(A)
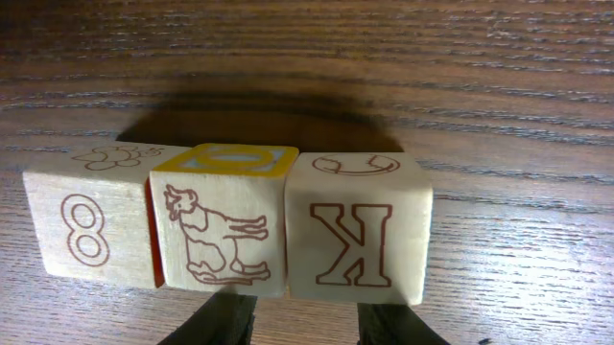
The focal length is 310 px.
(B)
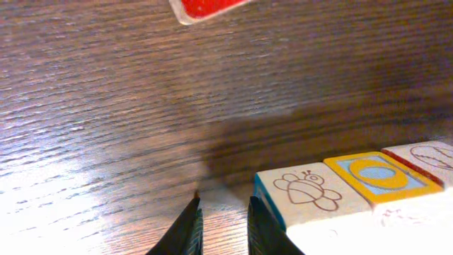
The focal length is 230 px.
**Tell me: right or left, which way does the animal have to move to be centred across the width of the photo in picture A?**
right

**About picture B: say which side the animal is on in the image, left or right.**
right

